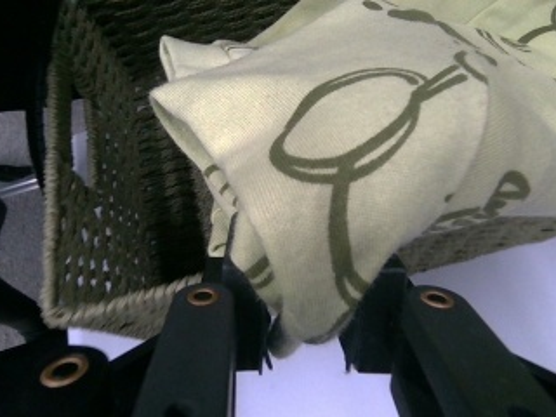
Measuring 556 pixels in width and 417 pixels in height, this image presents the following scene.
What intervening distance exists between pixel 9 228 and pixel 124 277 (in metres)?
1.09

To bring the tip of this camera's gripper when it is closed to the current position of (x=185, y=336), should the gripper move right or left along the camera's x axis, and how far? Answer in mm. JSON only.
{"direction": "left", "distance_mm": 18}

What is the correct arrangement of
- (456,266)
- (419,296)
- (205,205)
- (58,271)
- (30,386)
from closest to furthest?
(30,386) → (419,296) → (58,271) → (456,266) → (205,205)

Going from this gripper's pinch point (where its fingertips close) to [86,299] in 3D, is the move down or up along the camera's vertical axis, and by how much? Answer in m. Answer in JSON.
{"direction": "down", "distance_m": 0.039}

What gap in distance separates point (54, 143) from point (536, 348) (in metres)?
0.31

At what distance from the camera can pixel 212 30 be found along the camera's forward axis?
34.8 cm

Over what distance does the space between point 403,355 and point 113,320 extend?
0.15m

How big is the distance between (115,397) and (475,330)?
6.0 cm

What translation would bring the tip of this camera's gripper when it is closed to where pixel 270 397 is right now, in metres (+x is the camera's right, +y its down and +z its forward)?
(-0.009, 0.115, 0.130)

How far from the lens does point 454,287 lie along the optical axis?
0.846 feet

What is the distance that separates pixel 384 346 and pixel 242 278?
0.03 m

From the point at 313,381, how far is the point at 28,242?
1.09 m

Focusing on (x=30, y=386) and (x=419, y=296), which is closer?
(x=30, y=386)

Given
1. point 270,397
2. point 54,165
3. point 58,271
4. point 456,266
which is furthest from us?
point 456,266

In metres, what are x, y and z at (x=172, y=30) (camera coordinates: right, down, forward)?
(-0.094, -0.160, 0.333)

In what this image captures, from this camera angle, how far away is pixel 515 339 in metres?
0.24

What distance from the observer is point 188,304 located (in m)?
0.07

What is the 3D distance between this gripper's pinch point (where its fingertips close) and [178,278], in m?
0.19

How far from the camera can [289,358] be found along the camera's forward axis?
25.1 cm

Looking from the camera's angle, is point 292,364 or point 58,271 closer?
point 58,271

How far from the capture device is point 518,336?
0.796ft

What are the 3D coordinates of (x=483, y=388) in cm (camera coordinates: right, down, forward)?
(2.7, 2.4, 5.1)

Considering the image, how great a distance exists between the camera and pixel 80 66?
261 millimetres

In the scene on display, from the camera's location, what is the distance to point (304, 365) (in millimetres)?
248

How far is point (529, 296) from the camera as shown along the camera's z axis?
0.825 feet

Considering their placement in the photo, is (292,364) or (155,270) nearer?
(292,364)

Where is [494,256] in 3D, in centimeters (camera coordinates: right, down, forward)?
(14.7, 3.3, 26.3)
